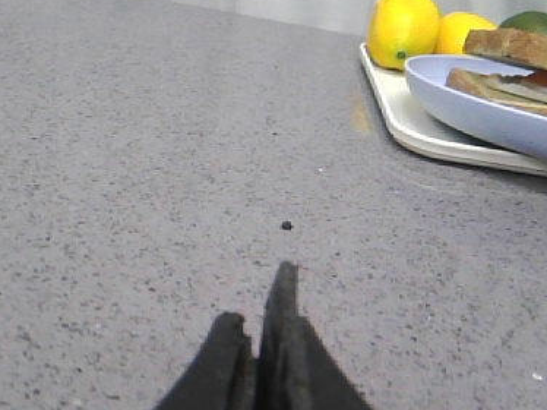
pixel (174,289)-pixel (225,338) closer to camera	Pixel (225,338).
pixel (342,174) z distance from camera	16.2 inches.
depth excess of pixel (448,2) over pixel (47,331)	20.3 inches.
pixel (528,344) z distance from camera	11.2 inches.
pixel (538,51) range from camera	18.2 inches.
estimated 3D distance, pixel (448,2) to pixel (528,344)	21.6 inches.
